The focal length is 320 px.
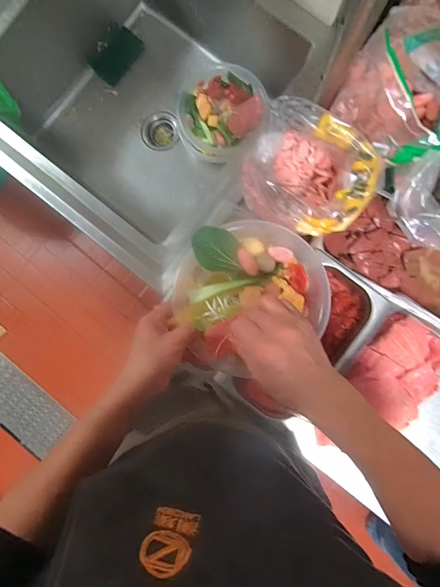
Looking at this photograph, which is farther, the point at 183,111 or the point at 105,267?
the point at 105,267

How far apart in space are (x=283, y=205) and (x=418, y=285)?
1.139ft

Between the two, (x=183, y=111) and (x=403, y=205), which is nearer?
(x=403, y=205)

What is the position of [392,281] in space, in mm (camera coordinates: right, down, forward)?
(330, -23, 612)

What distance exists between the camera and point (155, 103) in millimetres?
924

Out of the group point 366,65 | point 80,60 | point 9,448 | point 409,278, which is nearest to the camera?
point 366,65

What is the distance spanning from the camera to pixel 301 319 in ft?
1.21

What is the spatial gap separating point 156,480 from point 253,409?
326 millimetres

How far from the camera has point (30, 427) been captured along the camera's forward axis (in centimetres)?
146.1

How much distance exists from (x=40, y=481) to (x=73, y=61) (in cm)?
104.7

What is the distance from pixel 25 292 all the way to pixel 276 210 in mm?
1424

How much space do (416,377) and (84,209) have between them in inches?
28.33

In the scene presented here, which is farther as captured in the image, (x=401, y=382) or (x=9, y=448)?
(x=9, y=448)

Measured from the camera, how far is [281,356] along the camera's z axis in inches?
12.67

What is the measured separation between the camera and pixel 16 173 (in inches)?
26.50

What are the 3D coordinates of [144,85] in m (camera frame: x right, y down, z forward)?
(-0.219, -0.602, 0.928)

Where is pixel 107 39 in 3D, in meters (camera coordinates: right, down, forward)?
(-0.324, -0.727, 0.918)

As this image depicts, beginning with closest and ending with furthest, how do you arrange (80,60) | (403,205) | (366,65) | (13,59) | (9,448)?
1. (366,65)
2. (403,205)
3. (13,59)
4. (80,60)
5. (9,448)

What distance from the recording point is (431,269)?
0.65m

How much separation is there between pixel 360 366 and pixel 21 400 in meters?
1.52

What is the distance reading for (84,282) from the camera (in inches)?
59.63

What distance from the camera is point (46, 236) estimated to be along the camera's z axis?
1476 mm

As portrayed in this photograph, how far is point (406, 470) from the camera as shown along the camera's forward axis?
34.6 cm
